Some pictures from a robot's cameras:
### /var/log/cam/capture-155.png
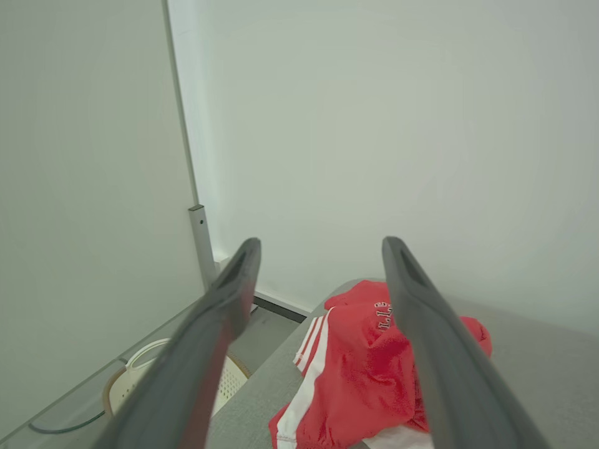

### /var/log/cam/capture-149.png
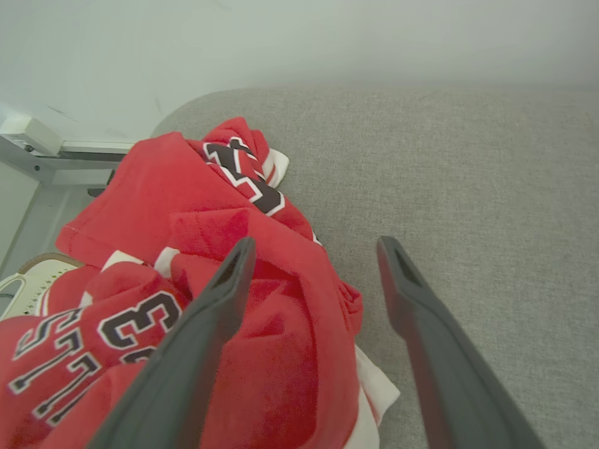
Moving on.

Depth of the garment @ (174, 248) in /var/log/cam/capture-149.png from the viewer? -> 7.2 inches
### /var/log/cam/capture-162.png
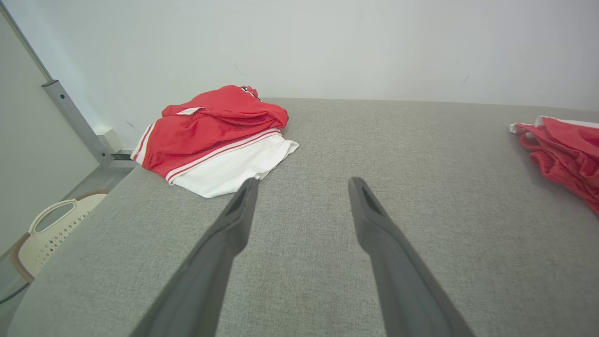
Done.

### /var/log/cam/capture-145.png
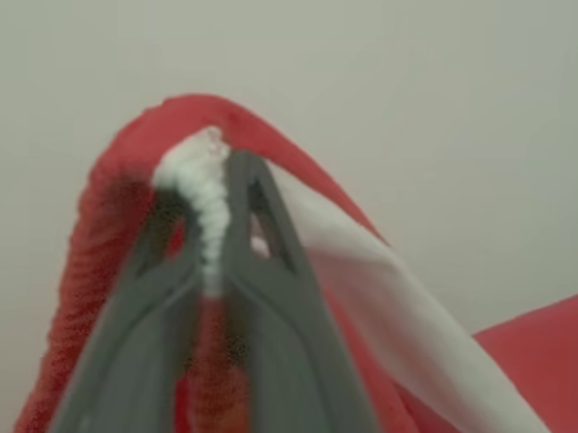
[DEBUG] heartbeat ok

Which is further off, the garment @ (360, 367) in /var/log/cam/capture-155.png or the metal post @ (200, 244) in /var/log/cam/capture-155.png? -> the metal post
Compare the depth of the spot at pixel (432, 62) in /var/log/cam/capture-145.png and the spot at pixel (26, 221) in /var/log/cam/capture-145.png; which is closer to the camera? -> the spot at pixel (26, 221) in /var/log/cam/capture-145.png
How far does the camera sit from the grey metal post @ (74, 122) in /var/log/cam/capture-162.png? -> 27.3 inches
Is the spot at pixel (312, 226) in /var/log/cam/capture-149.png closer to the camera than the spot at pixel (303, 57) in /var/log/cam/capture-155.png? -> yes
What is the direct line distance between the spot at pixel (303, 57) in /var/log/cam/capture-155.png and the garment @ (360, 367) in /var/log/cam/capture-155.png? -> 25.9 inches
